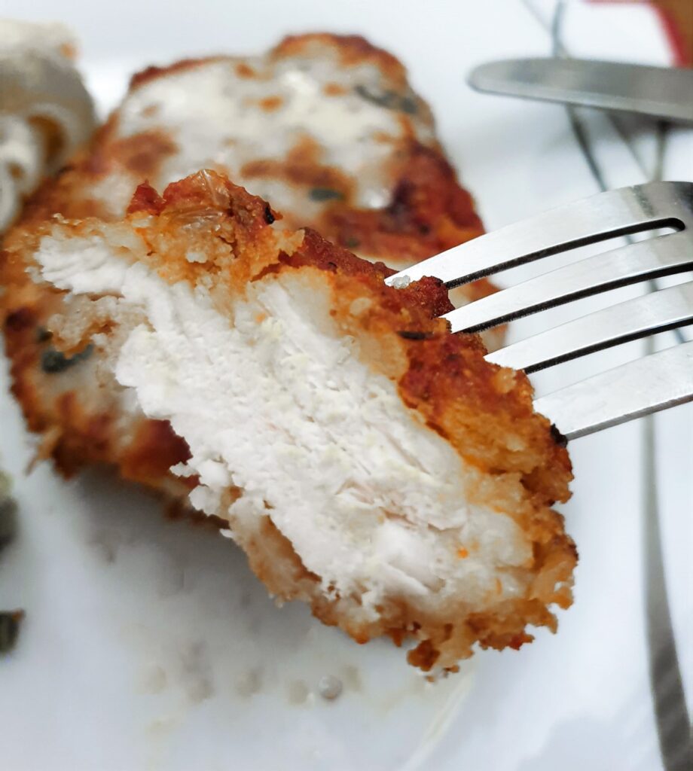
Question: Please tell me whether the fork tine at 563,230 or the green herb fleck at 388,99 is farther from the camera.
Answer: the green herb fleck

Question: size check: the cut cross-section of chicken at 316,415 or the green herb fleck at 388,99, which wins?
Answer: the cut cross-section of chicken

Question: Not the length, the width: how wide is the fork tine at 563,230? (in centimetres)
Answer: 0.5 centimetres

